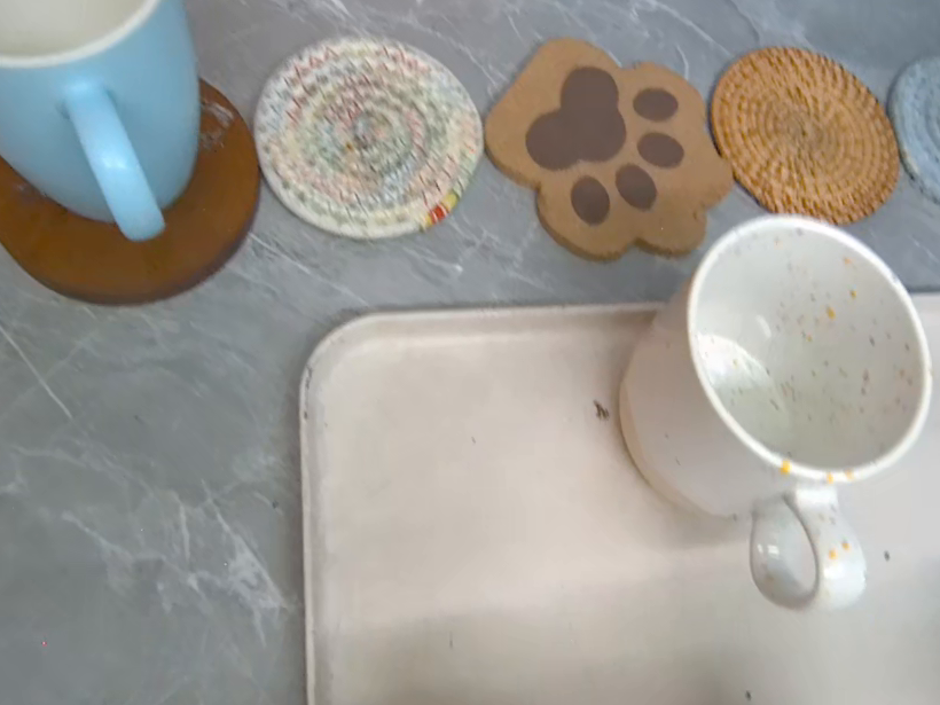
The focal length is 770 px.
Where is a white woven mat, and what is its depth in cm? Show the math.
Location: (368, 133)
Edges: (261, 100), (473, 175)
Apparent span = sqrt((473 - 261)**2 + (175 - 100)**2) = 225 px
Real span ~ 10.3 cm
Distance = focal length * real span / apparent span = 770 * 10.3 / 225 = 35.2 cm
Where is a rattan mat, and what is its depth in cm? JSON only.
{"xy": [806, 133], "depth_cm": 41.6}
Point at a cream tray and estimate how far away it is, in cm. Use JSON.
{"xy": [479, 534], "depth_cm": 31.3}
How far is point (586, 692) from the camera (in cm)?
30.0
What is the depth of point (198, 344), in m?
0.322
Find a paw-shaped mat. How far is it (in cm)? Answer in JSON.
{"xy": [605, 148], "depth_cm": 38.6}
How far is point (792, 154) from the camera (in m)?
0.409
